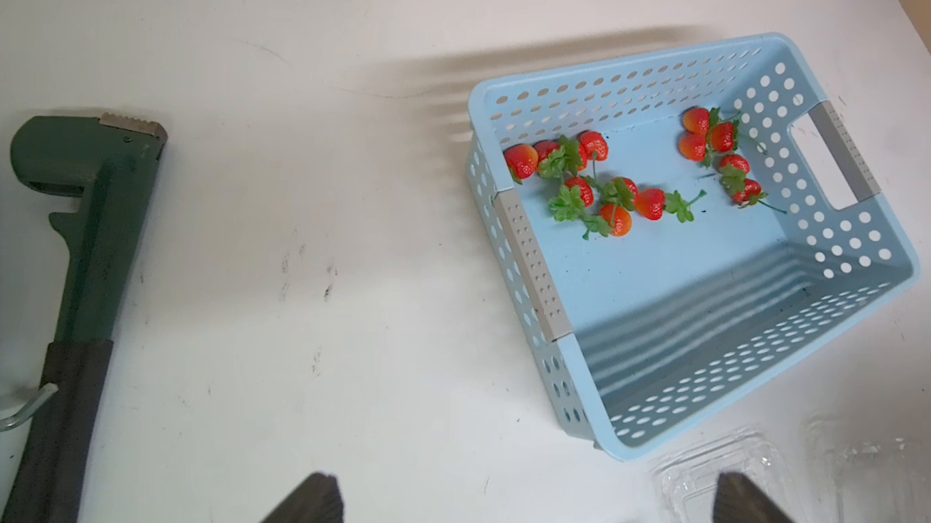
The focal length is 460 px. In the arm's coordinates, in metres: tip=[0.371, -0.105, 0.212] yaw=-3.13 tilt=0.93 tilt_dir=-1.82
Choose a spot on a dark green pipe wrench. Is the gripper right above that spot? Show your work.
Dark green pipe wrench: at (92, 159)
Going straight down, the gripper lands at: (419, 468)
Error right in the picture ≈ -0.191 m
Error up in the picture ≈ 0.145 m
Picture right, in the arm's axes = (cos(yaw), sin(yaw)) = (cos(-3.13), sin(-3.13)) = (-1.000, -0.012)
Picture up, in the arm's axes = (-sin(yaw), cos(yaw)) = (0.012, -1.000)
Move = error right × picture right + error up × picture up = -0.191 × (-1.000, -0.012) + 0.145 × (0.012, -1.000) = (0.193, -0.143) m
New position = tip + move = (0.371, -0.105) + (0.193, -0.143) = (0.564, -0.248) m
Distance to move = √(0.193² + (-0.143)²) = 0.240 m
Lined up (within 0.02 m)? 0.240 ≥ 0.02, so no
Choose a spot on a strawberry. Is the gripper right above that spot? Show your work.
Strawberry: at (696, 119)
Going straight down, the gripper lands at: (419, 468)
Error right in the picture ≈ 0.218 m
Error up in the picture ≈ 0.266 m
Picture right, in the arm's axes = (cos(yaw), sin(yaw)) = (cos(-3.13), sin(-3.13)) = (-1.000, -0.012)
Picture up, in the arm's axes = (-sin(yaw), cos(yaw)) = (0.012, -1.000)
Move = error right × picture right + error up × picture up = 0.218 × (-1.000, -0.012) + 0.266 × (0.012, -1.000) = (-0.215, -0.269) m
New position = tip + move = (0.371, -0.105) + (-0.215, -0.269) = (0.156, -0.374) m
Distance to move = √((-0.215)² + (-0.269)²) = 0.344 m
Lined up (within 0.02 m)? 0.344 ≥ 0.02, so no
